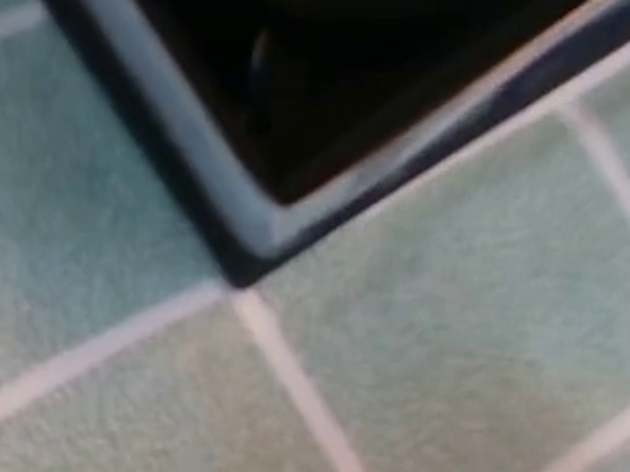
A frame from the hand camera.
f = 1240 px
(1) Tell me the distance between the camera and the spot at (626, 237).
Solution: 0.16 m
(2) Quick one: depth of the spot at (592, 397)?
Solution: 0.16 m
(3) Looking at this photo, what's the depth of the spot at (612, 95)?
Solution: 0.16 m
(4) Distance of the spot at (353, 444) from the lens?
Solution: 0.15 m
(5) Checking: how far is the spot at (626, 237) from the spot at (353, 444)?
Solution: 0.04 m
